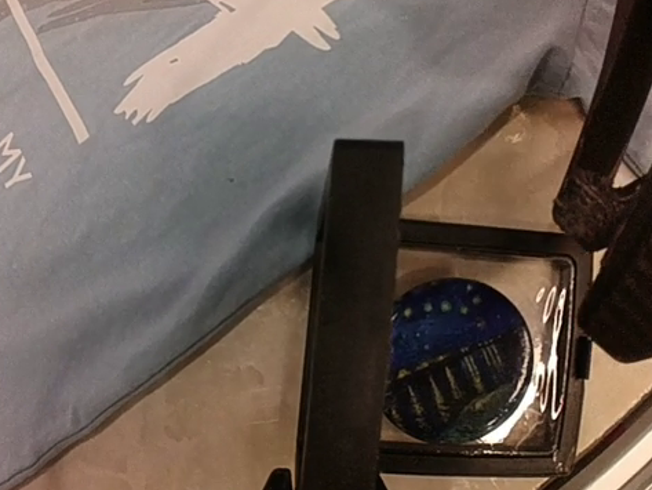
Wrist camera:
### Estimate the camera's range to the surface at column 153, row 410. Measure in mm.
137 mm

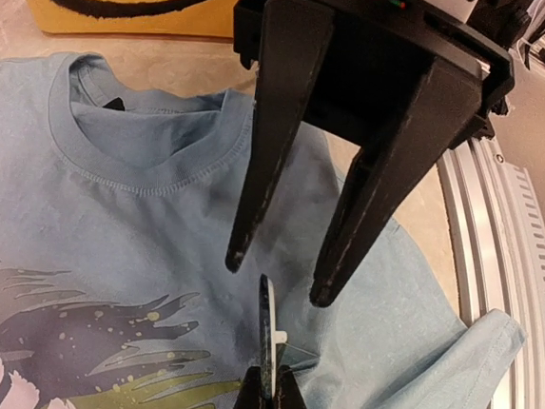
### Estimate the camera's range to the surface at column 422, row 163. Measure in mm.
83 mm

